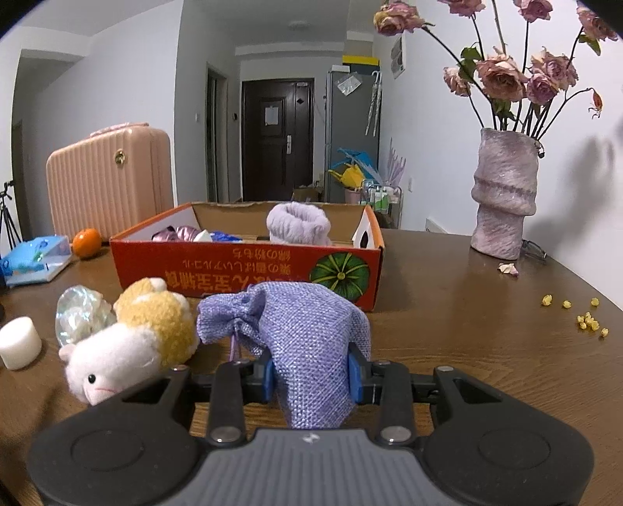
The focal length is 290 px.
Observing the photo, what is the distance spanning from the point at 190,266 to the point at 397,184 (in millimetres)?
2089

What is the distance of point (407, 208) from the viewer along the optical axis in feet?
6.05

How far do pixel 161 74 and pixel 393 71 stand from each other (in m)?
2.17

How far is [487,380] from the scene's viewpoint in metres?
0.20

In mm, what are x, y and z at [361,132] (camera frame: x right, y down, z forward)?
(507, -1537, 2700)

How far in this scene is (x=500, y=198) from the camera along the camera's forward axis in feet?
1.38

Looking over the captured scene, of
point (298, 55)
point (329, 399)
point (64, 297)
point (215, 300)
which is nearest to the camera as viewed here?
point (329, 399)

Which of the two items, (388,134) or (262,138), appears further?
(262,138)

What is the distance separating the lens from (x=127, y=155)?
1.398 feet

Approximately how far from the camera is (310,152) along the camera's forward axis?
14.630 feet

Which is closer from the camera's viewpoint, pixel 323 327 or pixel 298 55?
pixel 323 327

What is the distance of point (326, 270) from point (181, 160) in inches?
115.09

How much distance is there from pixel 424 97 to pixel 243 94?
3802 millimetres

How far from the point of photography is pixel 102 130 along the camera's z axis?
47.0cm

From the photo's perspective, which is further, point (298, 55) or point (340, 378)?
point (298, 55)

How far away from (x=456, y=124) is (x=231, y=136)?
3.81 m

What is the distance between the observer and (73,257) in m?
0.44

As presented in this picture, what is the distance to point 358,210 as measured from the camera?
0.48 meters

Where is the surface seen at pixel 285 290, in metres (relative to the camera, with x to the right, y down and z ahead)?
(-0.013, 0.004, 0.141)

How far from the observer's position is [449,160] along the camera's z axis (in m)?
1.15

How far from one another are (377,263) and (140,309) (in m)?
0.21

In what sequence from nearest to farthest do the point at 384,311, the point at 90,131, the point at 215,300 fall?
the point at 215,300
the point at 384,311
the point at 90,131

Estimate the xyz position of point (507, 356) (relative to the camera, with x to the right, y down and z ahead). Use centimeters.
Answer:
(18.9, 7.3, 22.7)
